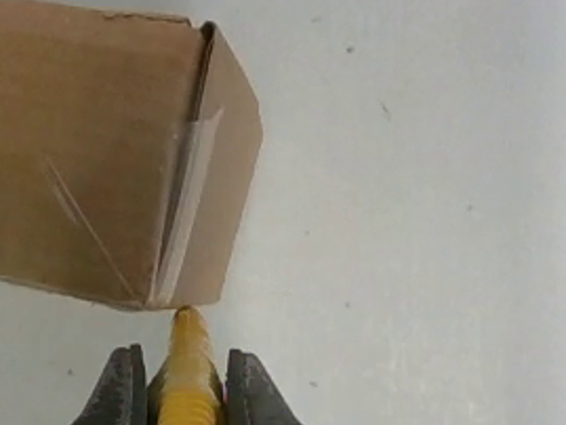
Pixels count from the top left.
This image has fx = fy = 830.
> What's the depth of the spot at [283, 70] in this frame?
approx. 242 mm
> What's the distance to the slim yellow knife near [186, 413] from the camera position?
approx. 110 mm
> Find the distance between the spot at [394, 146] and the camera.
approx. 238 mm
> What's the range from the camera to the spot at [1, 251]?
approx. 140 mm
